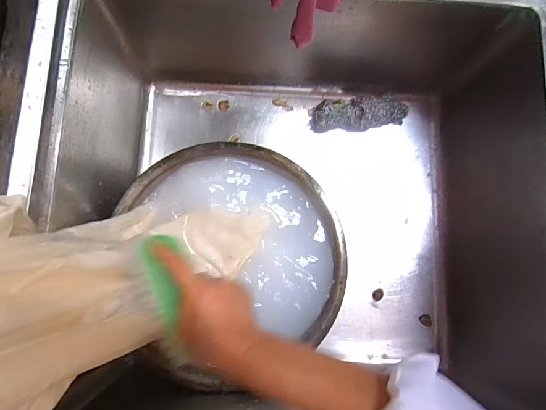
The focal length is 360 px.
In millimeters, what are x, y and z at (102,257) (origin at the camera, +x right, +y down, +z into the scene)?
(-172, 53, 359)

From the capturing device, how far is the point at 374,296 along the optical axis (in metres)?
0.626

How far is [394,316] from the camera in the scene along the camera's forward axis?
0.618 m

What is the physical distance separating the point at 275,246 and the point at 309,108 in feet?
0.935

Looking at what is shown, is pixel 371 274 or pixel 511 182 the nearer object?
pixel 511 182

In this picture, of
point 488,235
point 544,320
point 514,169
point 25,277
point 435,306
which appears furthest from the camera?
point 435,306

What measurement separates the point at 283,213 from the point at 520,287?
0.331 m

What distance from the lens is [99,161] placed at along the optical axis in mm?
498

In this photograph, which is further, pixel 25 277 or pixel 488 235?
pixel 488 235

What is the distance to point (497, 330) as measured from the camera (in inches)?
20.11

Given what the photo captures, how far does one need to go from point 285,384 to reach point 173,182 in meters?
0.348

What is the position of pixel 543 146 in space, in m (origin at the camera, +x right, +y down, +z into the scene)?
(0.322, -0.070, 0.424)

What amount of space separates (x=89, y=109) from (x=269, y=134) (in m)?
0.306

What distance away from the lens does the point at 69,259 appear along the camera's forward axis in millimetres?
324

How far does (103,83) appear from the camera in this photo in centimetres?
49.5

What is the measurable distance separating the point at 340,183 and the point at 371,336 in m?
0.275

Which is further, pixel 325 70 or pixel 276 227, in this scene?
pixel 325 70

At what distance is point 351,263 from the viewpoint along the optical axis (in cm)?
63.7

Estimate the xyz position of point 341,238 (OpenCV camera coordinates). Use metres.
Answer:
(0.102, 0.049, 0.529)

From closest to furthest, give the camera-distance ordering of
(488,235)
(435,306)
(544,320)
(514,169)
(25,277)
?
(25,277), (544,320), (514,169), (488,235), (435,306)

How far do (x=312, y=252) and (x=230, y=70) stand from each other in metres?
0.401

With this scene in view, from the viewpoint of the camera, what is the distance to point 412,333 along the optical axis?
61.4cm

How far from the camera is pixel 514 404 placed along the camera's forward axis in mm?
465
